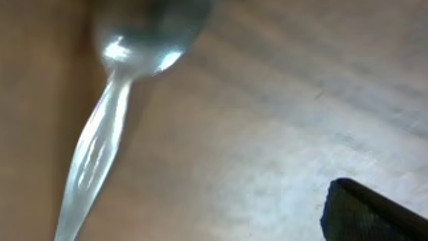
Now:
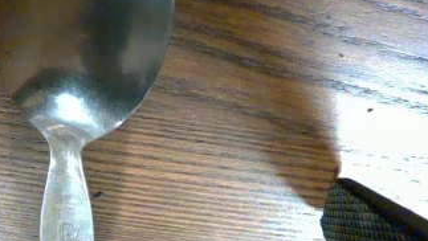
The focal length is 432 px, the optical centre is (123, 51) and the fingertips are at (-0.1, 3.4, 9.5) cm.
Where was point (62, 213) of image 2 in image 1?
[100, 131]
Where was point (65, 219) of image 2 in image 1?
[101, 136]
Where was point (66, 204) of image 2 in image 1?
[106, 122]
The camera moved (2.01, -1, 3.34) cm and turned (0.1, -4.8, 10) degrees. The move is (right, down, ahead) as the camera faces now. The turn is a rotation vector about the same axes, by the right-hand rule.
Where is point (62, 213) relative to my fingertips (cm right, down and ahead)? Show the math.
Match in image 1: (100, 131)
Lens distortion: small
Corrected for the turn = (100, 131) rotated by (-0.1, 4.8, -10) degrees = (150, 131)
Disparity in x = 150 - 62 = 88 px
Pixels from centre = 150 - 123 = 27 px
Depth = (focal length * move right - pixels from centre * move ahead) / disparity = (432 * 2.01 - 27 * 3.34) / 88 = (868.32 - 90.18) / 88 = 778.14 / 88 = 8.8 cm
Right of the camera = (x - centre x) * depth / focal length = (62 - 123) * 8.8 / 432 = -1.2 cm
Down from the camera = (y - centre y) * depth / focal length = (213 - 51) * 8.8 / 432 = 3.3 cm
From the fingertips = (right, down, depth) - fingertips = (-1.2, 3.3, 8.8) - (-0.1, 3.4, 9.5) = (-1.1, -0.1, -0.7) cm
Between the fingers? yes
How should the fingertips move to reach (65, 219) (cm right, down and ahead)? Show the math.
Match in image 1: (101, 136)
Lens distortion: small
Corrected for the turn = (101, 136) rotated by (-0.1, 4.8, -10) degrees = (152, 136)
Disparity in x = 152 - 65 = 87 px
Pixels from centre = 152 - 123 = 29 px
Depth = (focal length * move right - pixels from centre * move ahead) / disparity = (432 * 2.01 - 29 * 3.34) / 87 = (868.32 - 96.86) / 87 = 771.46 / 87 = 8.9 cm
Right of the camera = (x - centre x) * depth / focal length = (65 - 123) * 8.9 / 432 = -1.2 cm
Down from the camera = (y - centre y) * depth / focal length = (219 - 51) * 8.9 / 432 = 3.5 cm
From the fingertips = (right, down, depth) - fingertips = (-1.2, 3.5, 8.9) - (-0.1, 3.4, 9.5) = (-1.1, 0.1, -0.6) cm
Between the fingers? yes
